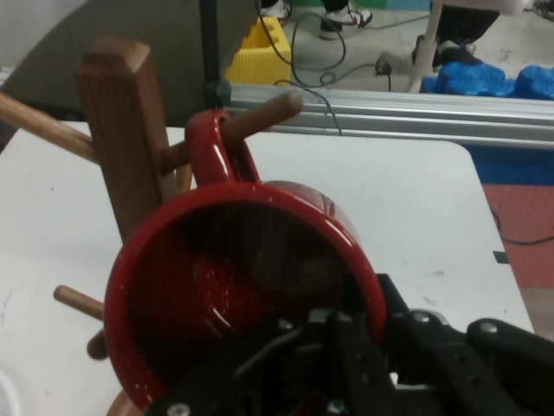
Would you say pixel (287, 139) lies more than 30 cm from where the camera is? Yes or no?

Yes

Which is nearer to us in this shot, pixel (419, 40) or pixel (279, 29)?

pixel (279, 29)

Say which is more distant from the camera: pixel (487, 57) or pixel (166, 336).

pixel (487, 57)

